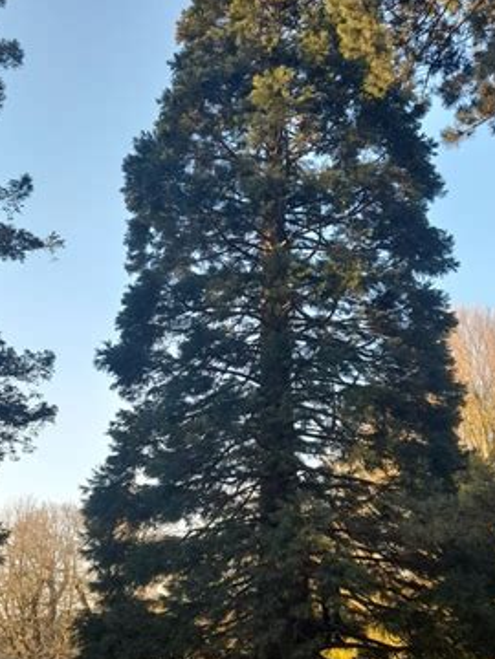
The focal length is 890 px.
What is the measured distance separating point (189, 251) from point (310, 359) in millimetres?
3175

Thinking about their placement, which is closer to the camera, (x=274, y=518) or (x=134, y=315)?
(x=274, y=518)

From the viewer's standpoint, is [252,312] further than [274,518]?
Yes

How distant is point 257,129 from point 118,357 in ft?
16.1

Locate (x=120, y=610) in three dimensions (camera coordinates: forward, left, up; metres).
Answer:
(13.88, 2.01, -4.44)

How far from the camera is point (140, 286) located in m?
16.9

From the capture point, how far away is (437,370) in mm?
15319

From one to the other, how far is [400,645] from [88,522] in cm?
582

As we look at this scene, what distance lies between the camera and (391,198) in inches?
622

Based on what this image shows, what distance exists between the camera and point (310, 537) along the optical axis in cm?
1240

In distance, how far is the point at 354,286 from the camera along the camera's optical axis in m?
14.5

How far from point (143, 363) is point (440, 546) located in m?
6.40

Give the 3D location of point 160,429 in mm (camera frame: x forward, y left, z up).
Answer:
(15081, 1477, -1699)

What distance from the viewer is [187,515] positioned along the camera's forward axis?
1454 cm

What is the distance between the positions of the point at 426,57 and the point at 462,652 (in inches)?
356

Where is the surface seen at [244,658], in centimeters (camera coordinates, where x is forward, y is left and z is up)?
(1332, 4, -499)

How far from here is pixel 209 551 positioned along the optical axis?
13.6 m

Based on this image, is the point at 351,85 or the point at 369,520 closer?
the point at 369,520

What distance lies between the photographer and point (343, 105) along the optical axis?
16269 mm

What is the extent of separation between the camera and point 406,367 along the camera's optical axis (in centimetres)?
1522

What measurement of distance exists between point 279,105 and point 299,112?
1.48ft
